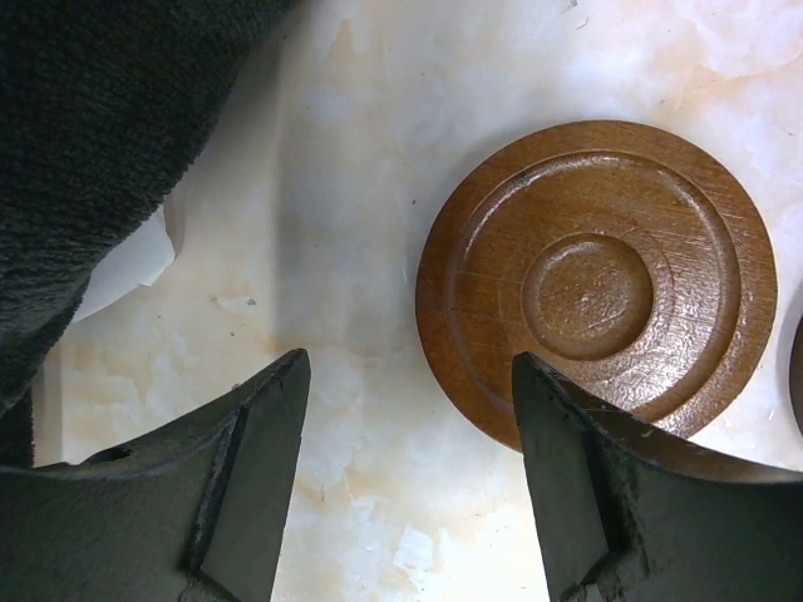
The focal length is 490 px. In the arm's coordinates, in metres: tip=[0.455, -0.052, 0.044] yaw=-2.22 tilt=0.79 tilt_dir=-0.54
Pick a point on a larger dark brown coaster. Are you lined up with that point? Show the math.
Larger dark brown coaster: at (600, 250)
Spot straight below the gripper: (418, 351)
Gap right in the image ~ 0.058 m
Gap up in the image ~ 0.034 m
Image right, in the arm's axes = (cos(yaw), sin(yaw)) = (cos(-2.22), sin(-2.22)) = (-0.605, -0.797)
Image up, in the arm's axes = (-sin(yaw), cos(yaw)) = (0.797, -0.605)
Move = gap right * image right + gap up * image up = 0.058 * (-0.605, -0.797) + 0.034 * (0.797, -0.605) = (-0.008, -0.067) m
New position = tip + move = (0.455, -0.052) + (-0.008, -0.067) = (0.447, -0.119) m
Distance to move = sqrt((-0.008)**2 + (-0.067)**2) = 0.067 m
Lined up (within 0.02 m)? 0.067 >= 0.02, so no
